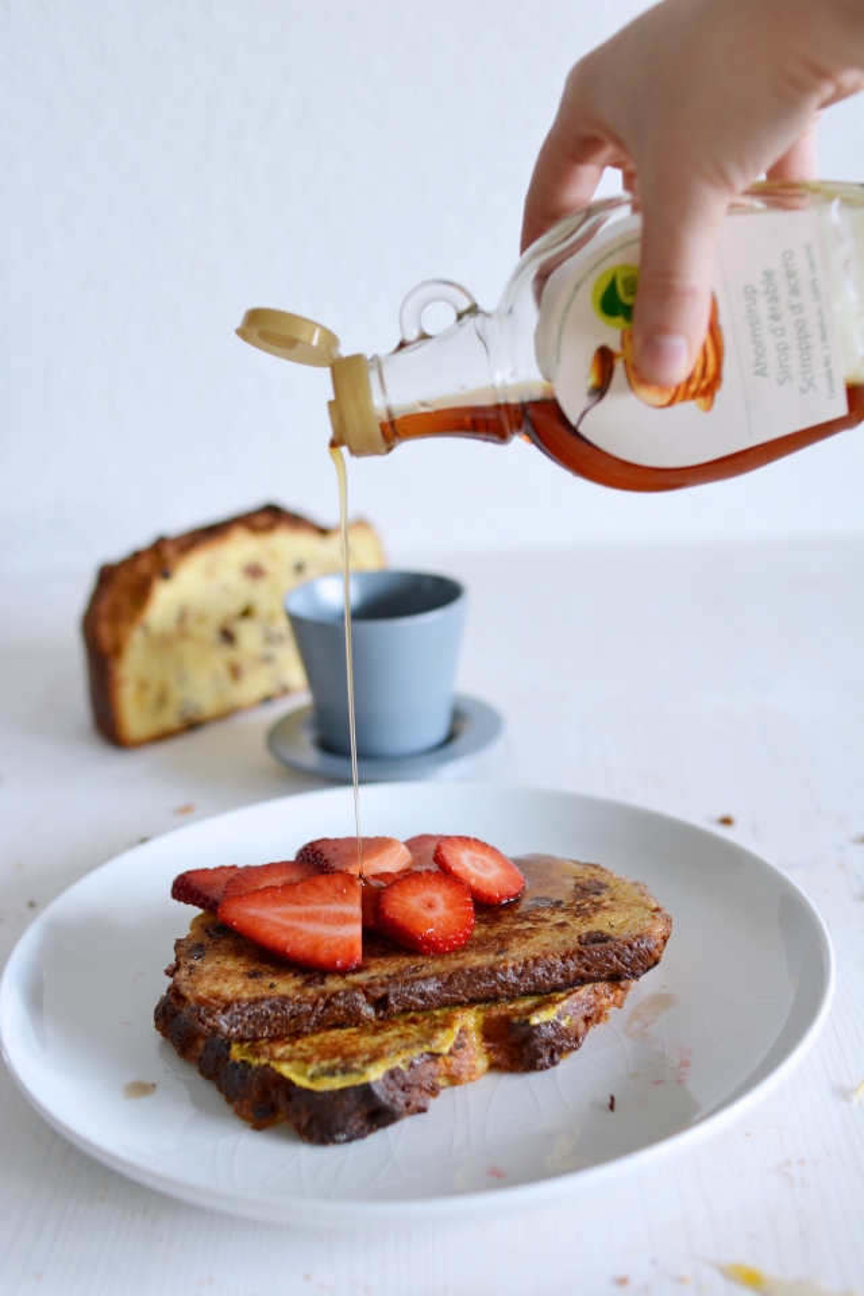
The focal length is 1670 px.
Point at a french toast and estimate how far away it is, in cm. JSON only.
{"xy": [411, 1005], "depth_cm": 45.0}
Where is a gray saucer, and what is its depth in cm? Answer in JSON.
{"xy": [386, 770], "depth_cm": 61.6}
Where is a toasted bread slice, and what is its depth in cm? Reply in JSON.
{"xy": [405, 980], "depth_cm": 44.9}
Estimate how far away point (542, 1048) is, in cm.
44.1
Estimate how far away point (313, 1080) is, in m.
0.42
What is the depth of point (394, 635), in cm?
61.8
